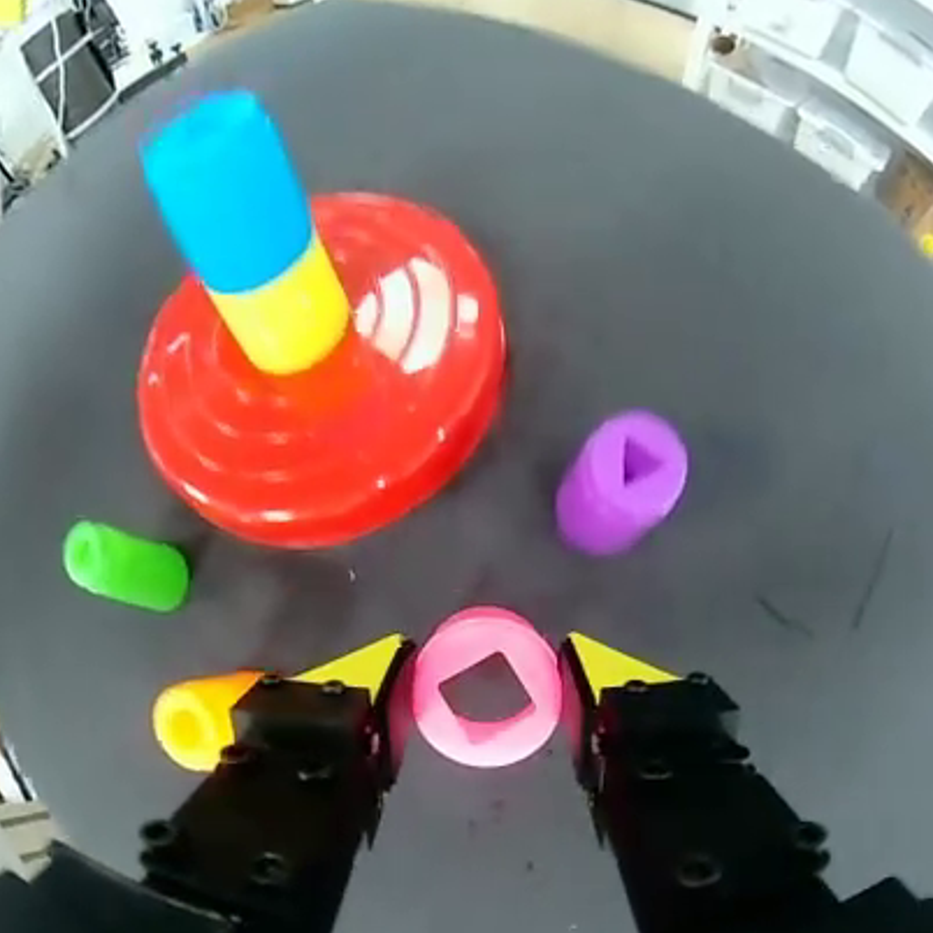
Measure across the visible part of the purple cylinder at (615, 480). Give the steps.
True size ≈ 3.1 cm
Opposite edges: (583, 448), (658, 524)
Size in the image = sqrt((658 - 583)^2 + (524 - 448)^2) = 107 px
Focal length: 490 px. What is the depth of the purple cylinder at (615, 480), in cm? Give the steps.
Distance from the camera = focal length * true size / size in the image = 490 * 3.1 / 107 = 14.2 cm
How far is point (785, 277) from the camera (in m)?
0.233
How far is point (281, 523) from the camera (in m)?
0.162
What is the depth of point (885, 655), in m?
0.166
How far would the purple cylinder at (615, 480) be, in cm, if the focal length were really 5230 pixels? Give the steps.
Distance from the camera = focal length * true size / size in the image = 5230 * 3.1 / 107 = 151.5 cm
